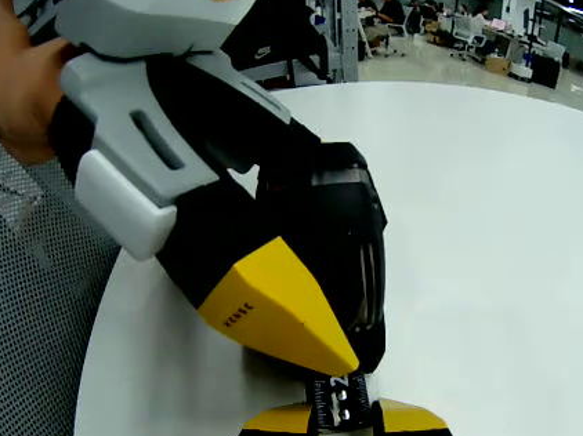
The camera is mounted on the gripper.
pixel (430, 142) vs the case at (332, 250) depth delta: 177 mm
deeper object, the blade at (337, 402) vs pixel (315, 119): pixel (315, 119)
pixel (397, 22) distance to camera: 3558 mm
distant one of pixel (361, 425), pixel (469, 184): pixel (469, 184)
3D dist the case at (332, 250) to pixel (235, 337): 40 mm
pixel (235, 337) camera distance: 79 mm
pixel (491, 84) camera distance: 2521 mm
